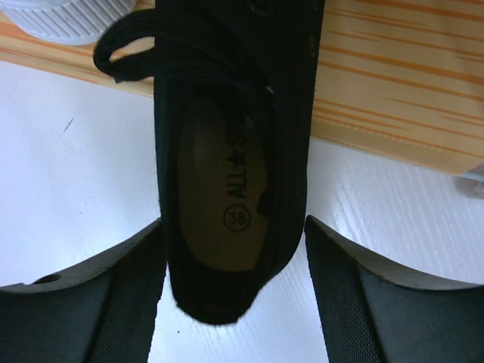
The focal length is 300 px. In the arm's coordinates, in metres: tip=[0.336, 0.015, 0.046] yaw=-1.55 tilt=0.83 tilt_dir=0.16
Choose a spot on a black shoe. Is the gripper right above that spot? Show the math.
Black shoe: at (231, 151)
Spot straight below the gripper: (236, 223)
Offset right in the picture ≈ 0.000 m
Offset up in the picture ≈ 0.035 m
Picture right, in the arm's axes = (cos(yaw), sin(yaw)) = (cos(-1.55), sin(-1.55)) = (0.021, -1.000)
Picture up, in the arm's axes = (-sin(yaw), cos(yaw)) = (1.000, 0.021)
Move = offset right × picture right + offset up × picture up = 0.000 × (0.021, -1.000) + 0.035 × (1.000, 0.021) = (0.035, 0.001) m
New position = tip + move = (0.336, 0.015) + (0.035, 0.001) = (0.371, 0.016) m
Length of the move = √(0.035² + 0.001²) = 0.035 m
Lined up (within 0.02 m)? 0.035 ≥ 0.02, so no
